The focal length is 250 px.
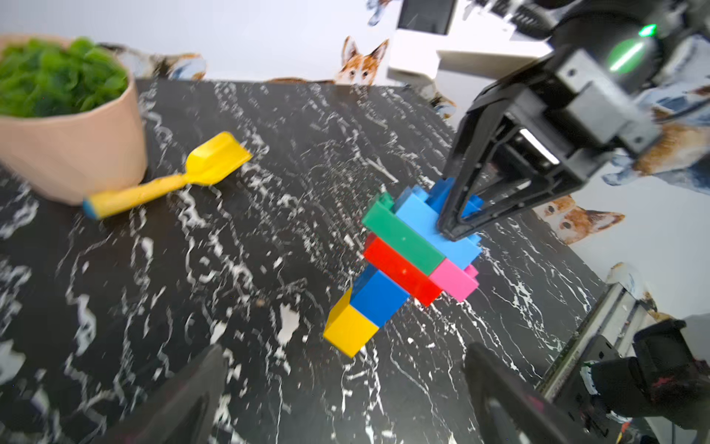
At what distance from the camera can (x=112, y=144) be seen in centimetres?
26.0

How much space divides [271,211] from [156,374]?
21.1cm

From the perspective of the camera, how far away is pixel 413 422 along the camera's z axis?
0.273 metres

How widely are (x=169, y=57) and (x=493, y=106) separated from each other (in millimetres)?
579

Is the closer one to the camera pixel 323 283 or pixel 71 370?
pixel 71 370

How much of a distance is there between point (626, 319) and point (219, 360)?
735 millimetres

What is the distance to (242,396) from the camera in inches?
9.43

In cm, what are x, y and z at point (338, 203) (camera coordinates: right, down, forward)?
(-1.5, -2.1, 42.3)

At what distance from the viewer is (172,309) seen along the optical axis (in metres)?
0.261

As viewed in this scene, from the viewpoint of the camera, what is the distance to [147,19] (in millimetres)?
424

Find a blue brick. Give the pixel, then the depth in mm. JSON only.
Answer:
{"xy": [378, 296], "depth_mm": 198}

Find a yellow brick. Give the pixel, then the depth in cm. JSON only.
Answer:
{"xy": [349, 330], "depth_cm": 21.6}

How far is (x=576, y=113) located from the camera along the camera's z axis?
0.394 ft

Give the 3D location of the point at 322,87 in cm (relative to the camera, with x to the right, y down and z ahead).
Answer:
(-6.4, -30.9, 63.6)

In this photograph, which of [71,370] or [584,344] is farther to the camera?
[584,344]

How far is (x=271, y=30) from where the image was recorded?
528 mm

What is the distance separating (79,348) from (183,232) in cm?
13.3

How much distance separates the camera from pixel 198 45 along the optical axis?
482 millimetres

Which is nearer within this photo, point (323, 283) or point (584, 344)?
point (323, 283)
